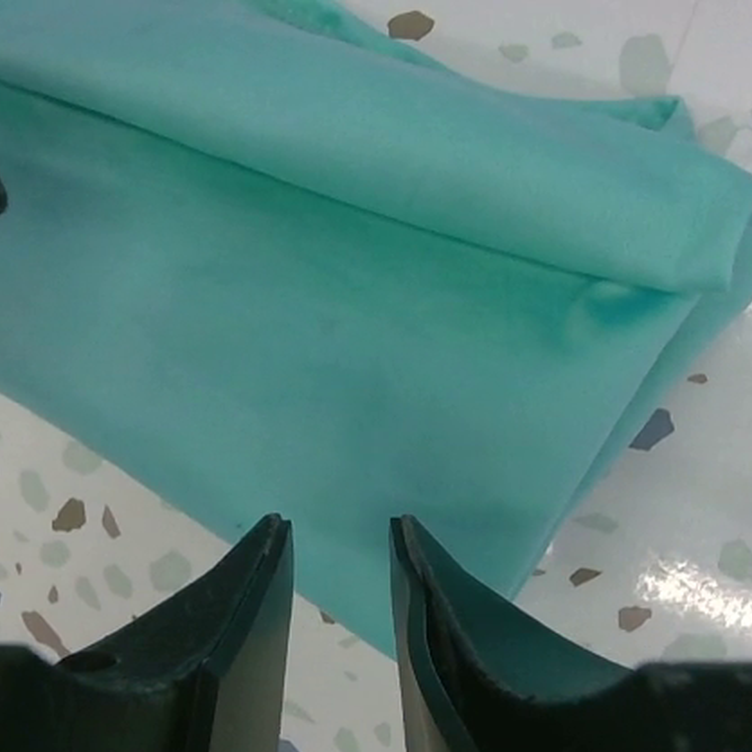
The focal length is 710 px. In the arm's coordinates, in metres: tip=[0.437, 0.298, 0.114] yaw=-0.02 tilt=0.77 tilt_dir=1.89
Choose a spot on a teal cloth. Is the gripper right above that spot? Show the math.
Teal cloth: pixel (333, 283)
Going straight down, the gripper lands at: (390, 485)
Offset right in the image ≈ -0.020 m
Offset up in the image ≈ 0.054 m
Image right, in the arm's axes = (cos(yaw), sin(yaw)) = (cos(-0.02), sin(-0.02)) = (1.000, -0.020)
Image up, in the arm's axes = (-sin(yaw), cos(yaw)) = (0.020, 1.000)
Move = offset right × image right + offset up × image up = -0.020 × (1.000, -0.020) + 0.054 × (0.020, 1.000) = (-0.019, 0.054) m
Goal = tip + move = (0.437, 0.298) + (-0.019, 0.054) = (0.418, 0.352) m
Length of the move = √((-0.019)² + 0.054²) = 0.057 m
Lined up (within 0.02 m)? 0.057 ≥ 0.02, so no
